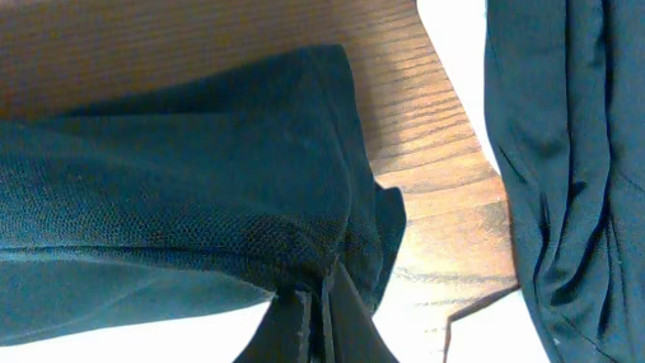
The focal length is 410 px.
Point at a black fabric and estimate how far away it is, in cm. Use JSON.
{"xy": [173, 201], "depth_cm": 12.6}
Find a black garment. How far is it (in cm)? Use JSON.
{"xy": [608, 49], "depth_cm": 20.5}
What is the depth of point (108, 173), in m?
0.14
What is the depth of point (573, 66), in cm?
21.2
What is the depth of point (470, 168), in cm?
23.5
